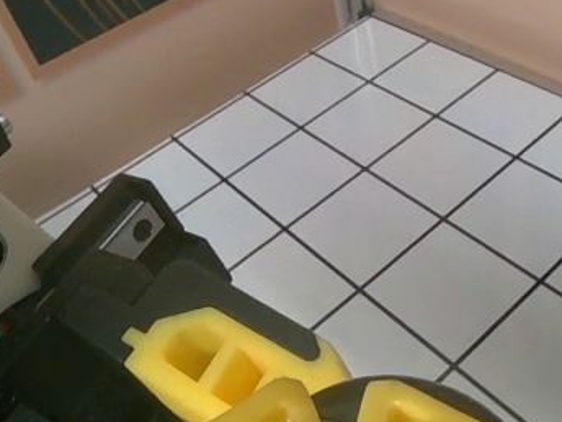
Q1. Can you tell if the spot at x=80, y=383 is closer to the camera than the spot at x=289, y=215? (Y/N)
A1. Y

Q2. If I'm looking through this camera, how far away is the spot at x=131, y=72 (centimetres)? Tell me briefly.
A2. About 72.5 cm.

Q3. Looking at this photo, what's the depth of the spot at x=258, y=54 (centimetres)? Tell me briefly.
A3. I'd estimate 80.9 cm.

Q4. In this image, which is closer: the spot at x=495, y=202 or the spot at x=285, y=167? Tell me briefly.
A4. The spot at x=495, y=202 is nearer.

